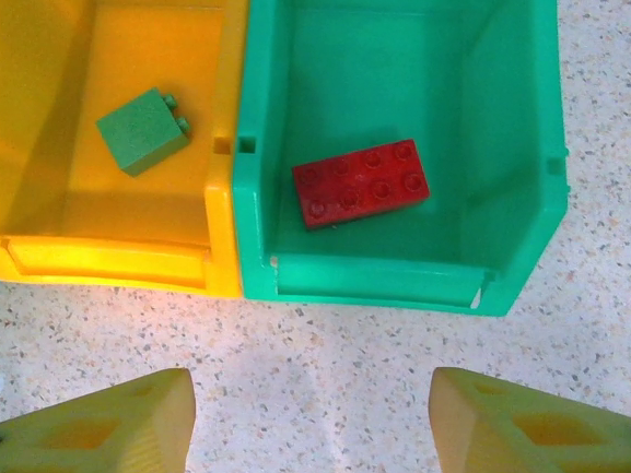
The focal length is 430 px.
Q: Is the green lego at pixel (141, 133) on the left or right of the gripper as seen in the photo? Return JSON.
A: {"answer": "left"}
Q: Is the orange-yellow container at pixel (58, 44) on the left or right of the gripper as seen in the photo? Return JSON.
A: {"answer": "left"}
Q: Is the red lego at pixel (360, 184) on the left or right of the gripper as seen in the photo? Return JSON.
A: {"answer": "right"}
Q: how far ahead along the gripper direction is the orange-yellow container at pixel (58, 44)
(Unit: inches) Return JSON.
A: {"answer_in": 7.0}
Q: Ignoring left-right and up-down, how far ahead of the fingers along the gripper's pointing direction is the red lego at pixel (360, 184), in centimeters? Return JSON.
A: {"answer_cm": 13.3}
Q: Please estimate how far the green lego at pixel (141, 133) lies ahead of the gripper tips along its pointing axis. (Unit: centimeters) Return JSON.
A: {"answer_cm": 15.7}
